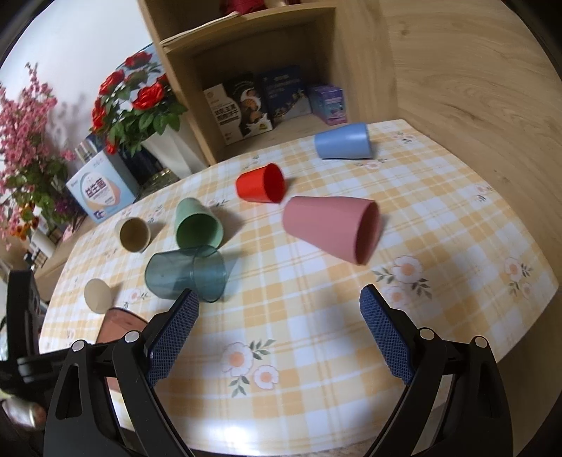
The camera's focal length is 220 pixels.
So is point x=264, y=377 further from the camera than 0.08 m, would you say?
Yes.
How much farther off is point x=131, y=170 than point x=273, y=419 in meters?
Approximately 0.532 m.
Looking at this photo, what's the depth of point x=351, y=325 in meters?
Approximately 0.194 m.
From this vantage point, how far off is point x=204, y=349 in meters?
Approximately 0.214 m.
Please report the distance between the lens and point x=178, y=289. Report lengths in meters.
Approximately 0.231 m.
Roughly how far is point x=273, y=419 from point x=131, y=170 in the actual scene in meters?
Approximately 0.880 m.
